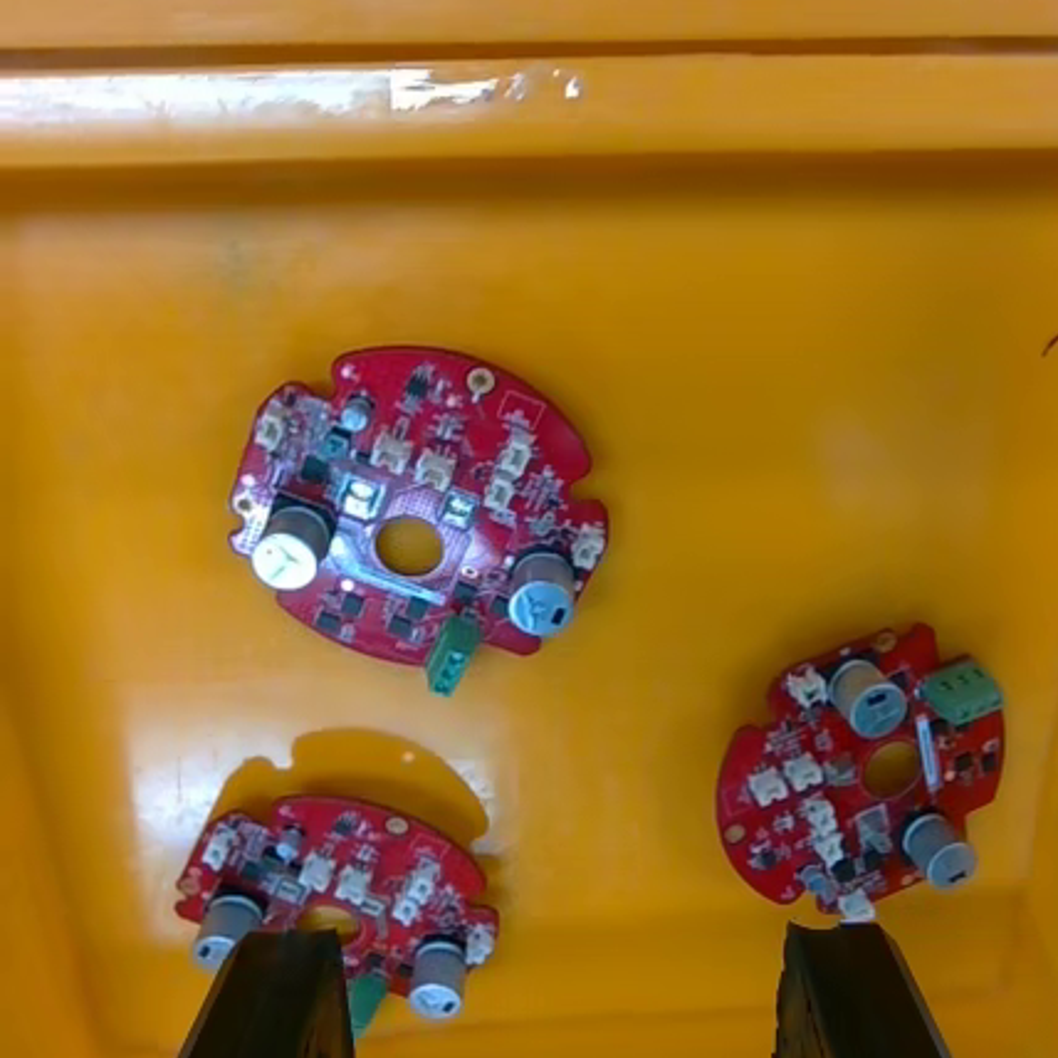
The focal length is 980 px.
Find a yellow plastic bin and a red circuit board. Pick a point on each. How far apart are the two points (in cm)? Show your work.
Yellow plastic bin: pixel (903, 258), depth ≈ 23.7 cm
Red circuit board: pixel (396, 883), depth ≈ 28.0 cm
Offset in the image plane ≈ 21.5 cm
Depth offset = 28.0 − 23.7 = 4.3 cm
Total distance = √(offset in the image plane² + depth offset²) = √(21.5² + 4.3²) = 21.9 cm
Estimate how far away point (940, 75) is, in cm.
16.4
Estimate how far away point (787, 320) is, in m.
0.241
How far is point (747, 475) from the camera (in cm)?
25.5
